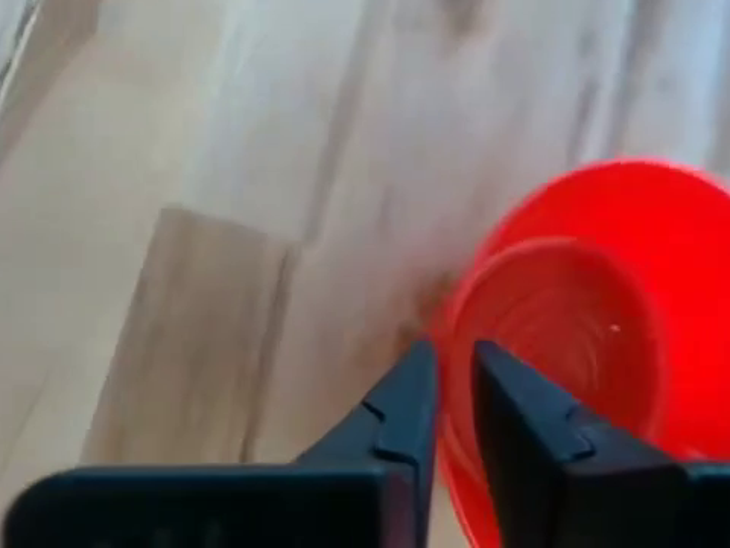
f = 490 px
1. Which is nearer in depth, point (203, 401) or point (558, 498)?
point (558, 498)
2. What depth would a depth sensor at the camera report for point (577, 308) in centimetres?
14.5 centimetres
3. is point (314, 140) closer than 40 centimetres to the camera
yes
